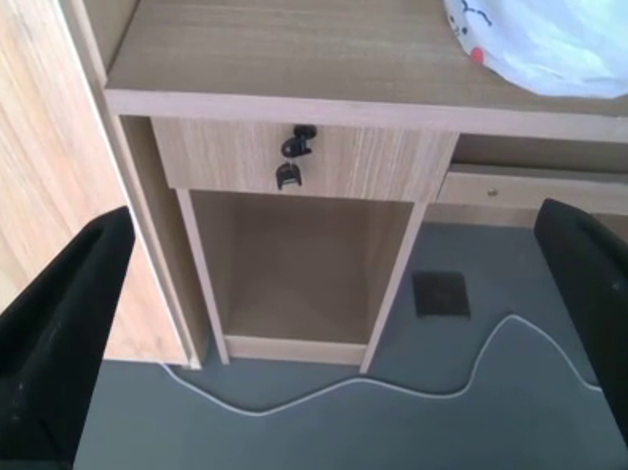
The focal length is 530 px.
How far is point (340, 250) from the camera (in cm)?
102.3
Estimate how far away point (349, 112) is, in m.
0.432
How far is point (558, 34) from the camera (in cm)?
38.1
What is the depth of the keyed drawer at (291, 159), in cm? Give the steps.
Physical size ≈ 27.1 cm
Endpoints: (161, 153), (445, 167)
Apparent size = √((445 − 161)² + (167 − 153)²) = 284 px
Depth = focal length × physical size / apparent size = 530 × 27.1 / 284 = 50.6 cm
